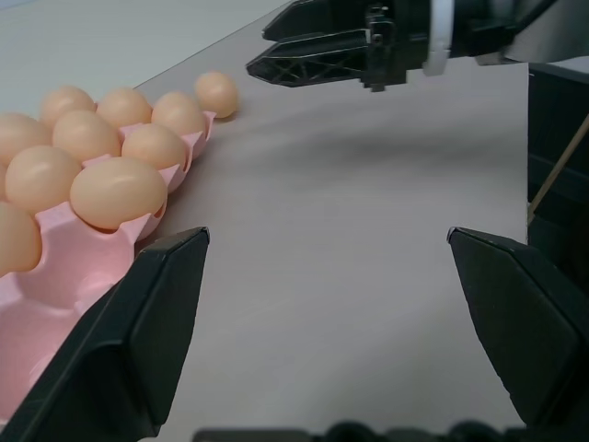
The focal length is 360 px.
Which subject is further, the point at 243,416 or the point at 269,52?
the point at 269,52

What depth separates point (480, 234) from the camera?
91mm

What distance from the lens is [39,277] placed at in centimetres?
17.0

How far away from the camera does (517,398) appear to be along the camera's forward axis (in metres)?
0.074

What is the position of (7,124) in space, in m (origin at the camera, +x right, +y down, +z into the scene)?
(-0.185, -0.064, 0.230)

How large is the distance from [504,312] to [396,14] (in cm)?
16.3

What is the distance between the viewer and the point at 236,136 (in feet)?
1.015

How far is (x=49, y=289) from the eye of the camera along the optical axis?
0.170 metres

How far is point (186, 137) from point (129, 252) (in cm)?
10.3

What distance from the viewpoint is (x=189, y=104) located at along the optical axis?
0.873 ft

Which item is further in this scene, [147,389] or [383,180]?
[383,180]

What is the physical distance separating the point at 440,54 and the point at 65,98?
26.0 centimetres

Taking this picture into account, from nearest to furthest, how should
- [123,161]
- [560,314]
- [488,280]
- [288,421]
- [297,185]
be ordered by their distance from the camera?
[560,314] → [488,280] → [288,421] → [123,161] → [297,185]

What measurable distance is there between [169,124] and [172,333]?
0.703 ft

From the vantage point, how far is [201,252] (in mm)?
94

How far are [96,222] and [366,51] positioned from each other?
16.9 centimetres

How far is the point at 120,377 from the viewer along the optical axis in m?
0.059

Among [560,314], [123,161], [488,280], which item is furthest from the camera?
[123,161]

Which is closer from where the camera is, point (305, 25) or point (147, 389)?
point (147, 389)

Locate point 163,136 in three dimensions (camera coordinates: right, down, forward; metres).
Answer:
(-0.082, -0.054, 0.226)

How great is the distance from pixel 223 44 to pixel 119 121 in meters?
0.265

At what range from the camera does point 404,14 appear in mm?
180

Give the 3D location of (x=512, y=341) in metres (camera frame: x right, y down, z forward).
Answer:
(0.046, 0.025, 0.075)
